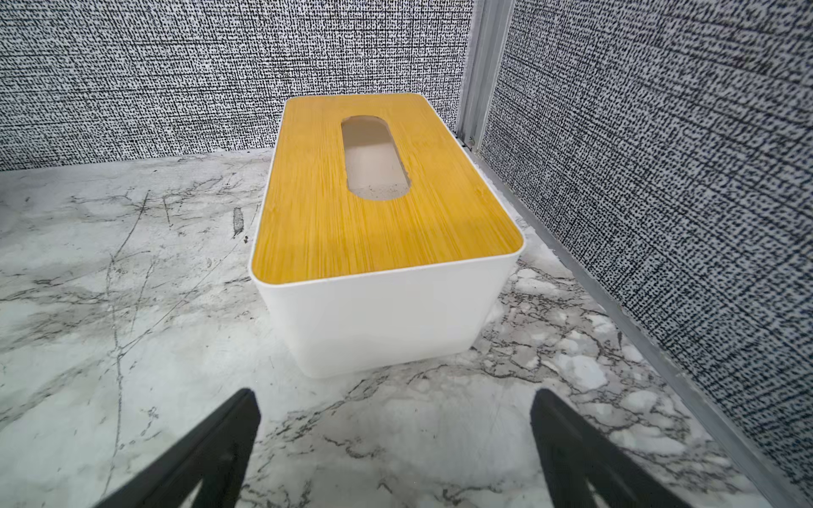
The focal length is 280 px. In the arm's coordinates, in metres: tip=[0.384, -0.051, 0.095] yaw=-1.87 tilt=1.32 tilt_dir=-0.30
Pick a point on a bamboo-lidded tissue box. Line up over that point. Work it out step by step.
Bamboo-lidded tissue box: at (391, 242)
Going straight down, the gripper lands at: (394, 478)
Gap right in the image ≈ -0.004 m
Gap up in the image ≈ 0.066 m
Image right, in the arm's axes = (cos(yaw), sin(yaw)) = (cos(-1.87), sin(-1.87)) = (-0.295, -0.956)
Image up, in the arm's axes = (-sin(yaw), cos(yaw)) = (0.956, -0.295)
Move = gap right × image right + gap up × image up = -0.004 × (-0.295, -0.956) + 0.066 × (0.956, -0.295) = (0.064, -0.016) m
New position = tip + move = (0.384, -0.051) + (0.064, -0.016) = (0.448, -0.067) m
Distance to move = √(0.064² + (-0.016)²) = 0.066 m
Already lined up (within 0.02 m)? 0.066 ≥ 0.02, so no
